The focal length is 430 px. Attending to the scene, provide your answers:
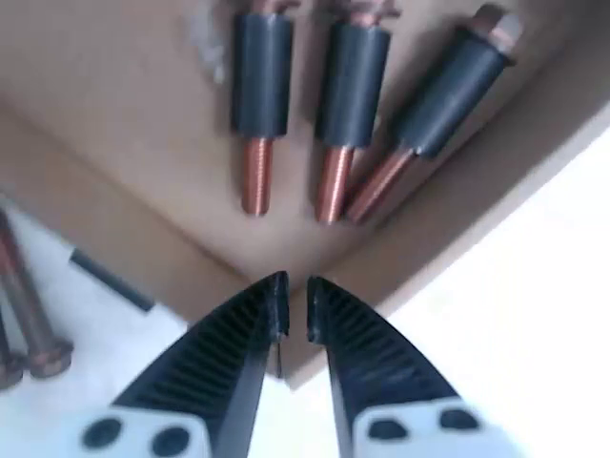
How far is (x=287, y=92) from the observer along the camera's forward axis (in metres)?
0.156

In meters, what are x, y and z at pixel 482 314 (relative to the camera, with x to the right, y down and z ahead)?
(0.075, 0.038, 0.192)

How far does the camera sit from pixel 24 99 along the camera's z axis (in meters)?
0.161

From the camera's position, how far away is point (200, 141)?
6.70 inches

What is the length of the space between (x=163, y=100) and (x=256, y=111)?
38 mm

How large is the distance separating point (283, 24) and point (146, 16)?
4.9 cm

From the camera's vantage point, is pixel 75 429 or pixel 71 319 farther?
pixel 71 319

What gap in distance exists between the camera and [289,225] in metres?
0.187

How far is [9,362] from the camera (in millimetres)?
191

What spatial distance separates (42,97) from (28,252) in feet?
0.203

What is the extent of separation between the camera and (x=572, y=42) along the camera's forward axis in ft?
0.504

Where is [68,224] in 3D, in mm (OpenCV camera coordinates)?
(-84, -2, 148)

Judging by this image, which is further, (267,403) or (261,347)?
(267,403)

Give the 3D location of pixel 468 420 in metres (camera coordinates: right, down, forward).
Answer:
(0.028, 0.035, 0.078)

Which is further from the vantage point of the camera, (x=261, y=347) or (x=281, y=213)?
(x=281, y=213)

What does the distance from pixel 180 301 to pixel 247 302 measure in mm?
50

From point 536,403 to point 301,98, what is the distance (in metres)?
0.183

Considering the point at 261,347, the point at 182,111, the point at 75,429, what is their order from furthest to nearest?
the point at 182,111 > the point at 261,347 > the point at 75,429

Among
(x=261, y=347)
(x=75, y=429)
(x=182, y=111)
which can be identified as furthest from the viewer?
(x=182, y=111)

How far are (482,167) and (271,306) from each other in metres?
0.089

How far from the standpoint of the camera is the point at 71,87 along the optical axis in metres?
0.160

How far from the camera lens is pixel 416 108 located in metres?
0.157

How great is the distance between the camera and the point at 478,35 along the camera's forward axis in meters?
0.144
